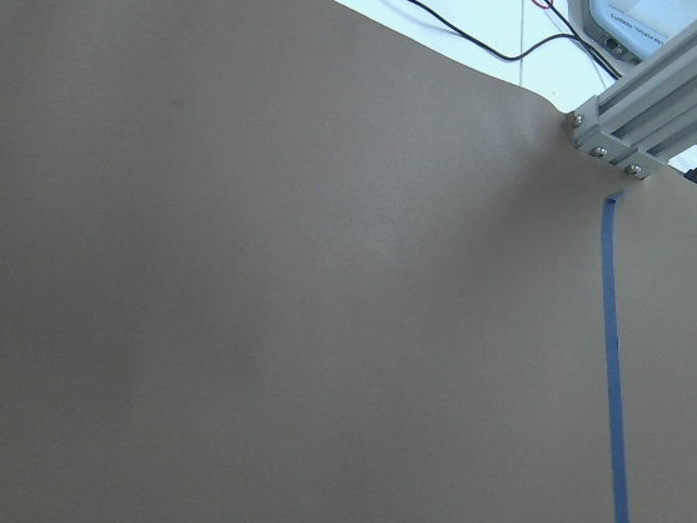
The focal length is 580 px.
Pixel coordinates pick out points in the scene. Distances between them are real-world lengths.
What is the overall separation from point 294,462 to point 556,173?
0.841 ft

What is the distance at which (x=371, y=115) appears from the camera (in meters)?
0.335

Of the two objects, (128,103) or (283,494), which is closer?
(283,494)

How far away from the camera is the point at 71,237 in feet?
0.798

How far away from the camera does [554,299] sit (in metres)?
0.342

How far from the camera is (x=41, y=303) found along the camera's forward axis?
230 millimetres

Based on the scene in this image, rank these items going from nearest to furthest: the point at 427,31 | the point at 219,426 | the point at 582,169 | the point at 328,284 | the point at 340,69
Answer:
1. the point at 219,426
2. the point at 328,284
3. the point at 340,69
4. the point at 582,169
5. the point at 427,31

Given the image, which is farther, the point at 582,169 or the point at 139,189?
the point at 582,169

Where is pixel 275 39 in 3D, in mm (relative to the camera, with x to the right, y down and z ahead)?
(-41, -125, 327)

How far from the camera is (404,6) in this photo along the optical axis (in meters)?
0.545

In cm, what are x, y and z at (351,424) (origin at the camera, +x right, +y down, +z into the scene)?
(0.1, 7.3, 26.2)

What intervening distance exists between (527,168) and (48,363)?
0.958 ft

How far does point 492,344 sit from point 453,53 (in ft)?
1.123

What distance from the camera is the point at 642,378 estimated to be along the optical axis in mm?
348

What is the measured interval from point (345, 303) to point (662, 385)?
0.214 meters

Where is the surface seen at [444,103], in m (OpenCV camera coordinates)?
(0.061, -0.100, 0.364)

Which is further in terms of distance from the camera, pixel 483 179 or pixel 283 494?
pixel 483 179

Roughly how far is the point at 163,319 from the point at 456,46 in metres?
0.426

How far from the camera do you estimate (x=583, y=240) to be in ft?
1.219

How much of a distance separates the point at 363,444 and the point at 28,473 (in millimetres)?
131

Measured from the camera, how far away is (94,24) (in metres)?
0.283

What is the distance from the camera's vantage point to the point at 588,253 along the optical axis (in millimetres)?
370

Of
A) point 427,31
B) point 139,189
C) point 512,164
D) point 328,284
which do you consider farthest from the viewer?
point 427,31
